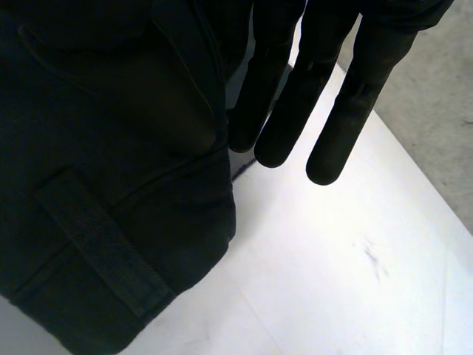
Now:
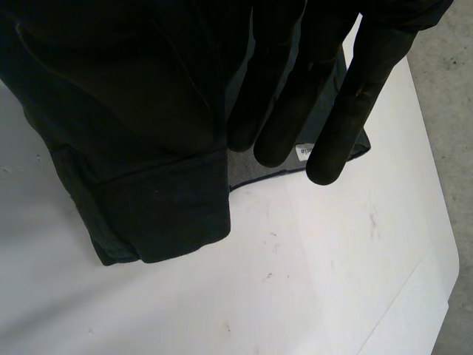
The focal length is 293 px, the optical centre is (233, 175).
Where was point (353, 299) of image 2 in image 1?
out of view
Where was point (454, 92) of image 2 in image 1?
[395, 78]
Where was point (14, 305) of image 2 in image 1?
out of view
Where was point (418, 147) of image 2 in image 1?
[385, 144]
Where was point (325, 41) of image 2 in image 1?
on the gripper
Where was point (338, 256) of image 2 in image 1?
[347, 336]
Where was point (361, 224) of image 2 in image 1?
[359, 270]
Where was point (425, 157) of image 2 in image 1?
[396, 152]
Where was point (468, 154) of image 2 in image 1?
[438, 134]
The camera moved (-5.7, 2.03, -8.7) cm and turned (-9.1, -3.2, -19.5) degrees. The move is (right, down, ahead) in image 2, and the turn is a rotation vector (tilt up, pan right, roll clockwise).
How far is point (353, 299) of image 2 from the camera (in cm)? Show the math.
In image 1: out of view, so can't triangulate
Depth by eye: about 31.9 cm
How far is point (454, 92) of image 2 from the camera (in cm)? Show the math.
In image 1: (395, 78)
Lens distortion: small
Without the rotation = (395, 78) rotated by (9.1, 3.2, 19.5) degrees = (460, 89)
Shift in x = 460 - 454 = 6 px, too small to triangulate
Depth by eye: about 59.8 cm
